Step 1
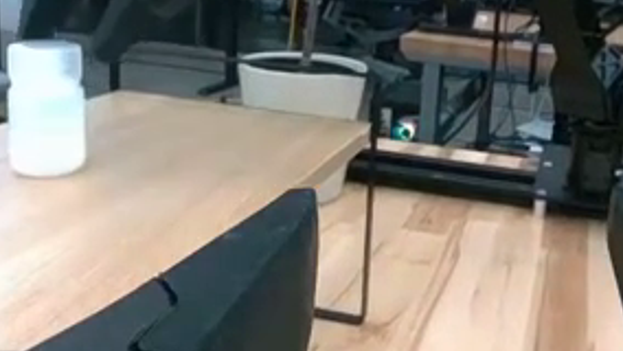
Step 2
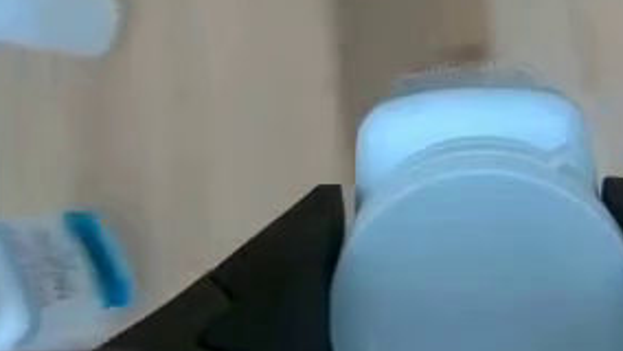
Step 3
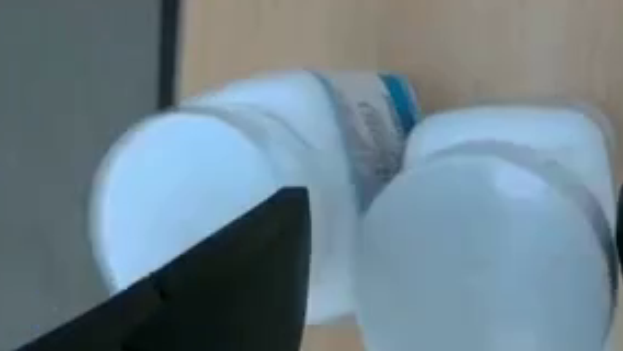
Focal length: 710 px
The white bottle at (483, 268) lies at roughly 9.5 centimetres from the camera.
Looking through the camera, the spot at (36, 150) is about 139.5 centimetres away.
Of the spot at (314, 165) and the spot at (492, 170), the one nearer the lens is the spot at (492, 170).
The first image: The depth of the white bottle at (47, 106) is 34.0 centimetres.
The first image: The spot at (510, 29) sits 211.8 centimetres from the camera.
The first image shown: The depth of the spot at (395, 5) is 327.9 centimetres.
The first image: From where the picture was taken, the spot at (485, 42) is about 201.3 centimetres away.
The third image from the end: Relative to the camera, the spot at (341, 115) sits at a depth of 63.1 centimetres.
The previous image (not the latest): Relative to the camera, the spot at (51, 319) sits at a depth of 29.1 centimetres.
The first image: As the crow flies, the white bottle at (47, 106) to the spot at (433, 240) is 40.7 centimetres.
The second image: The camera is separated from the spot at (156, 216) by 31.6 centimetres.
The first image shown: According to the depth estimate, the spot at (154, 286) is 7.7 centimetres from the camera.
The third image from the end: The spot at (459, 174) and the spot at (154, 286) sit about 74.2 centimetres from each other.
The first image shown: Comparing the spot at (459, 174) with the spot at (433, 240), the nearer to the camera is the spot at (433, 240).
